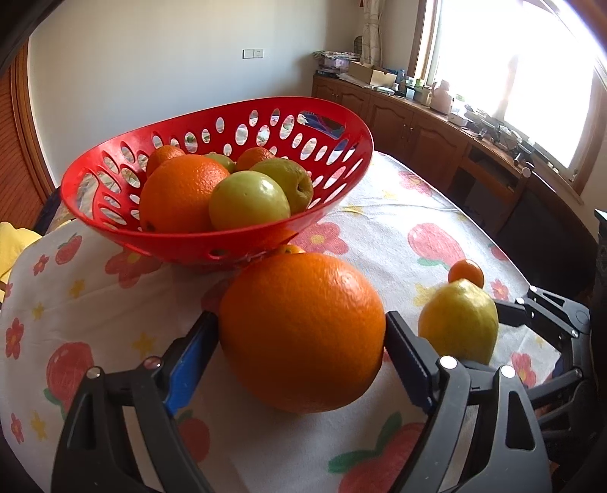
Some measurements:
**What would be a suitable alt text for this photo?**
A robot gripper holds a piece of fruit over a table with a patterned cloth and a basket of fruit.

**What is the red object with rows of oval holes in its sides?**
It is a plastic basket or colander.

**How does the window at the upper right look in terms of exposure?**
It is overexposed, with bright daylight washing out the view outside.

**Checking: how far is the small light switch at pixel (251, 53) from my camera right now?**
Around 134 cm

